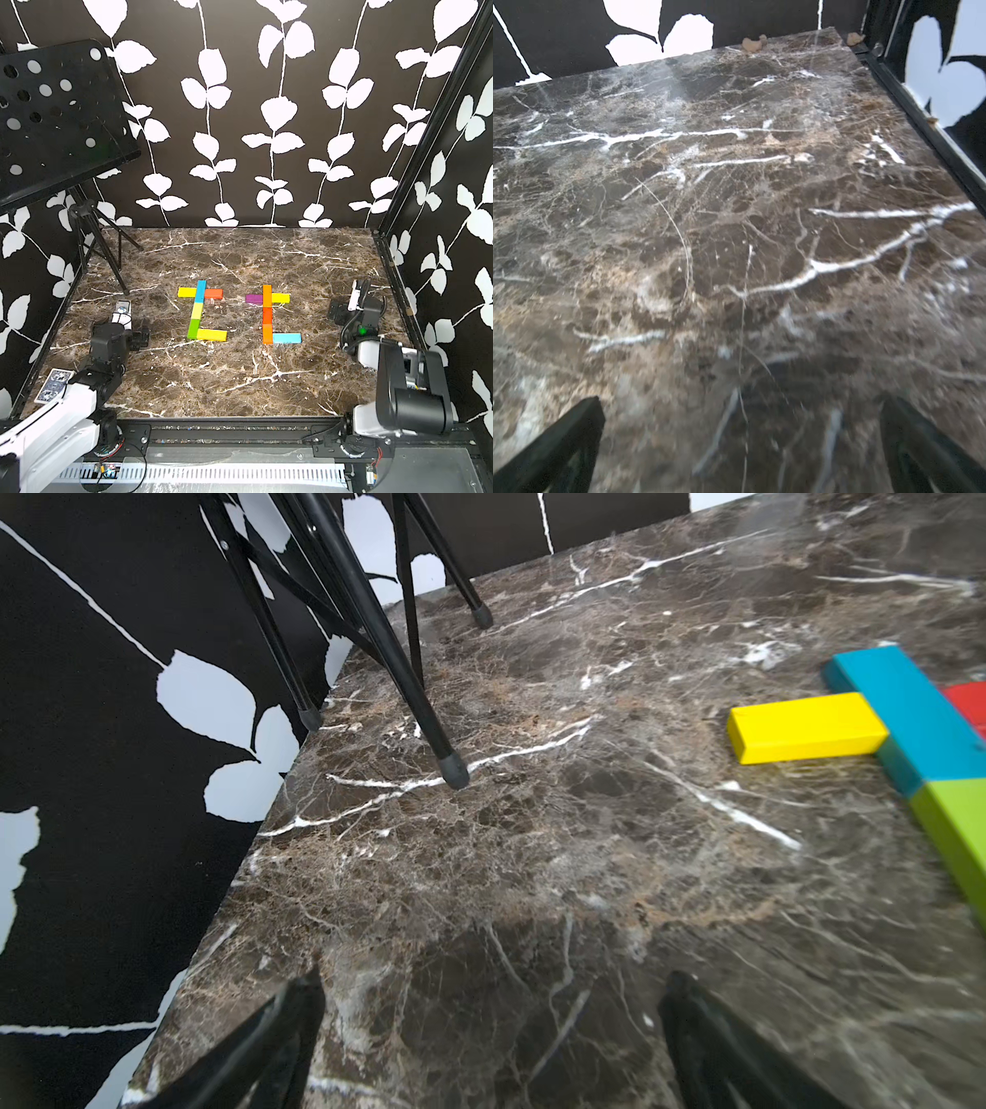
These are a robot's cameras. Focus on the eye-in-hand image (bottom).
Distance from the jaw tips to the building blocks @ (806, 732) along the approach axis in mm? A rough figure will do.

114 mm.

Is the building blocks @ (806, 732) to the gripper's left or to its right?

Right.

